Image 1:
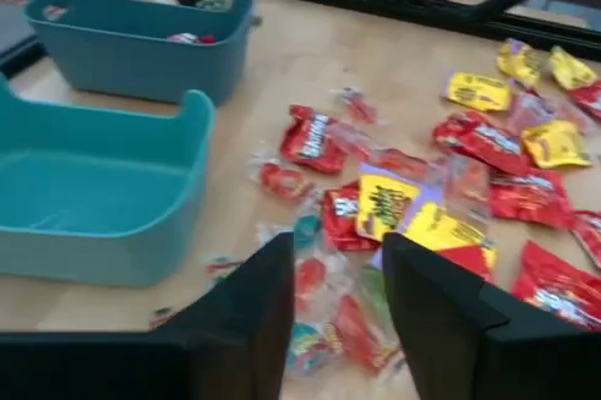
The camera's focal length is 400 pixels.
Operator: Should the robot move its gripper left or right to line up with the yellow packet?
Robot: right
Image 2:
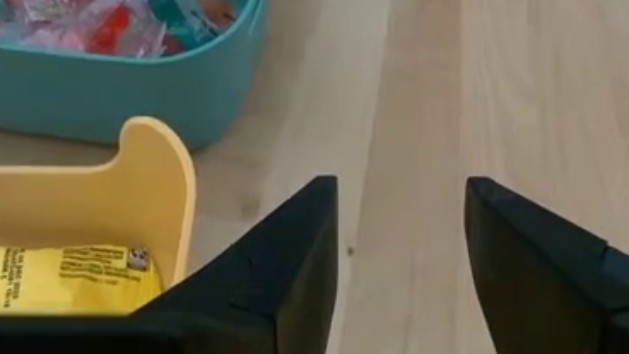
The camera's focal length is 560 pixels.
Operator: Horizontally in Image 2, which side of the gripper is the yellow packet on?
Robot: left
